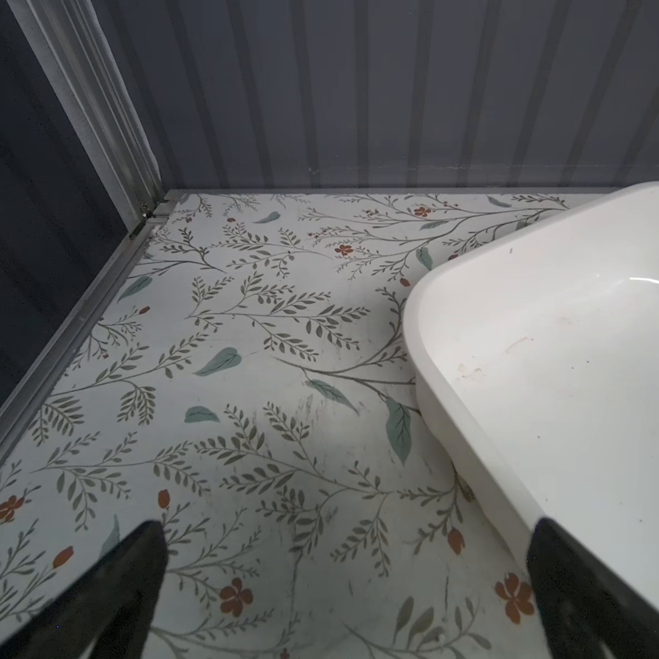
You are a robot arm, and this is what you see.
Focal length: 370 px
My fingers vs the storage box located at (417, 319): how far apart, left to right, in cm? Right 3.4 centimetres.
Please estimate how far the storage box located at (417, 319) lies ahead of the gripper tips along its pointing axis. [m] About 0.096 metres.
